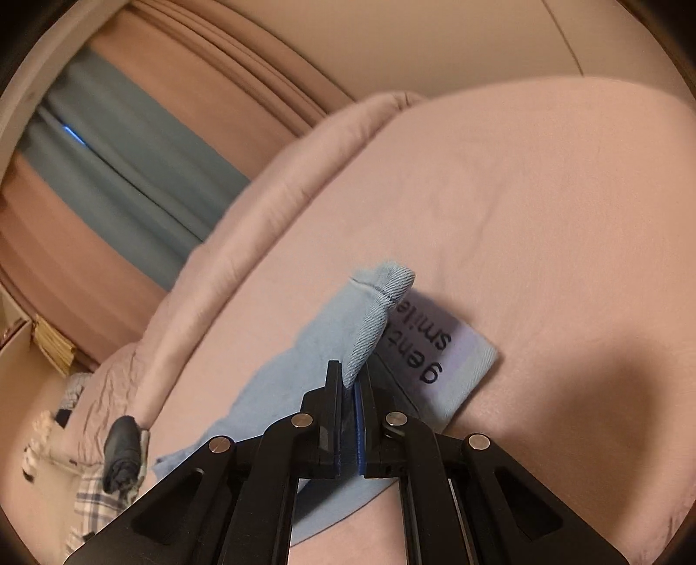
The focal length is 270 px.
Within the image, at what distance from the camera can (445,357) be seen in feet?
0.410

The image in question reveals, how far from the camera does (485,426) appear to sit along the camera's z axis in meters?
0.105

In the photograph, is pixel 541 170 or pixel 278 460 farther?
pixel 541 170

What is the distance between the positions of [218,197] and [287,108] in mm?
531

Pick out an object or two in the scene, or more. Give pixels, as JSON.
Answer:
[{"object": "pants", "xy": [370, 322]}]

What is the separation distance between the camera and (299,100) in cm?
95.3

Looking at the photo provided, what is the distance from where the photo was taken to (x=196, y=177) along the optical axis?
103.1 centimetres

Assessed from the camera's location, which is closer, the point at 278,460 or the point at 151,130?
the point at 278,460

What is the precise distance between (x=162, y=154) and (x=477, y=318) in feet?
4.625

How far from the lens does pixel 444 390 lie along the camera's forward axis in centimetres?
11.8

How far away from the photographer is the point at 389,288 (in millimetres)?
126

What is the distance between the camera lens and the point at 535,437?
0.278 ft

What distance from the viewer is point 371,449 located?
68 mm

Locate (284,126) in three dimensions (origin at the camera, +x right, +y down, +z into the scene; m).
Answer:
(-0.282, -0.781, 1.019)

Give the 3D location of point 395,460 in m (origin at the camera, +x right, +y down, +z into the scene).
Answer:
(0.014, 0.045, 0.064)

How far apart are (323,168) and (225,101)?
3.051 ft

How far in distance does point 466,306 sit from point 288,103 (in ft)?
4.106

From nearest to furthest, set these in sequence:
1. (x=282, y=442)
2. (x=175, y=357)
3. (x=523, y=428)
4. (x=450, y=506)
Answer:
(x=450, y=506)
(x=282, y=442)
(x=523, y=428)
(x=175, y=357)
